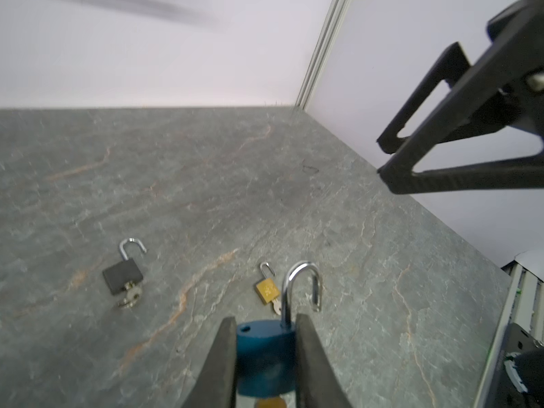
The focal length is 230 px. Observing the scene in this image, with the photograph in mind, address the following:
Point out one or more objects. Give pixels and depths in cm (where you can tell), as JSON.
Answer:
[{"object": "blue padlock", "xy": [260, 356], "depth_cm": 7.6}, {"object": "black padlock", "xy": [122, 277], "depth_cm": 24.6}, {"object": "open shackle", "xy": [301, 275]}, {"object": "brass padlock", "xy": [268, 289], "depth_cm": 29.6}, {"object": "tan scrap", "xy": [271, 402]}, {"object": "table", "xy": [71, 177], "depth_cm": 32.4}]

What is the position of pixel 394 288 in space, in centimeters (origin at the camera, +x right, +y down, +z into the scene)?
(19.6, 12.6, 37.9)

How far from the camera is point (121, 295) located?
0.243m

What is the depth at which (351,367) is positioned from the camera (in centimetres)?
27.3

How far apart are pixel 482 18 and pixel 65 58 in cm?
83.7

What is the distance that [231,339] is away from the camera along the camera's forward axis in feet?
0.260

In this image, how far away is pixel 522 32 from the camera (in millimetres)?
81

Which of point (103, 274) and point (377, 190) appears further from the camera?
point (377, 190)

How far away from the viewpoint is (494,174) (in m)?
0.106

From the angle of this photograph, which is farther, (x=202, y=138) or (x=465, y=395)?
(x=202, y=138)

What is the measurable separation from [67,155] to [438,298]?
0.641 m

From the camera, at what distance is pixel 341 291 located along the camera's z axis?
34.0cm

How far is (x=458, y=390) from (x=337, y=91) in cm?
71.9

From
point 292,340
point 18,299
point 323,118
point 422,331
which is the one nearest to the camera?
point 292,340

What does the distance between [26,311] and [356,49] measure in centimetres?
86.0

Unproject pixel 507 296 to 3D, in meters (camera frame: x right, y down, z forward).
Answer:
(0.444, 0.163, 0.458)

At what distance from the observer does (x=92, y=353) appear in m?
0.205

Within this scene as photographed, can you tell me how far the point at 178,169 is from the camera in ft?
1.332
